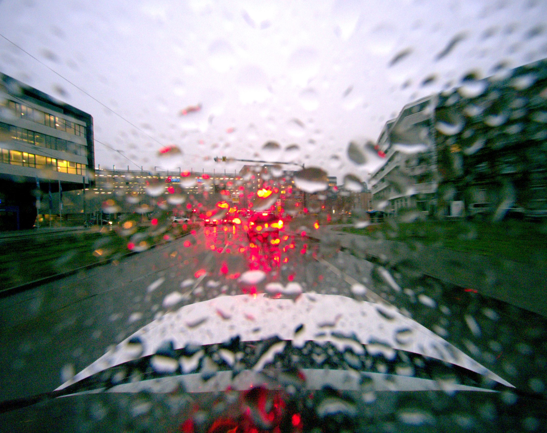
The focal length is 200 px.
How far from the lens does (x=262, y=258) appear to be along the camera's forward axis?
11.9 meters

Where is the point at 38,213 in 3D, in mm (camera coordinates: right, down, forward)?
(-29210, -171, 24978)

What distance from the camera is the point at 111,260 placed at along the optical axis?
6916 mm

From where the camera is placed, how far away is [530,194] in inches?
978

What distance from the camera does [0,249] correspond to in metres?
10.8

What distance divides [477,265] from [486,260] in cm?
77

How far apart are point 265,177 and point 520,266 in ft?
90.9

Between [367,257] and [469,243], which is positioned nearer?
[367,257]

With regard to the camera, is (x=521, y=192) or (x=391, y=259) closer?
(x=391, y=259)

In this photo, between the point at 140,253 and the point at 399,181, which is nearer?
the point at 140,253

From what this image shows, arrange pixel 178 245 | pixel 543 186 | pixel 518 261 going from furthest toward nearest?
1. pixel 543 186
2. pixel 178 245
3. pixel 518 261

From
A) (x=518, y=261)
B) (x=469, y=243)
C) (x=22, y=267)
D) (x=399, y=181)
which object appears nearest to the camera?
(x=518, y=261)

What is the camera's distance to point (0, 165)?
2938 cm

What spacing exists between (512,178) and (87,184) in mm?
67253

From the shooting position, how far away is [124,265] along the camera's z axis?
639 centimetres

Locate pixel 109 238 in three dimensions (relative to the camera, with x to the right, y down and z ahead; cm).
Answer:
(-1233, 170, 1506)

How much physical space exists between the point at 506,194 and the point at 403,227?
887 inches

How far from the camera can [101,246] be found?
34.4ft

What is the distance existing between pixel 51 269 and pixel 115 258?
1.90 metres

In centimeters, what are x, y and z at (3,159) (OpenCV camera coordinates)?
(-3988, -799, 2985)

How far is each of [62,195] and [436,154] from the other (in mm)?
43617

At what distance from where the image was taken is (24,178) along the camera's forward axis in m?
33.3

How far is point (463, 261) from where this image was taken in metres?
5.40
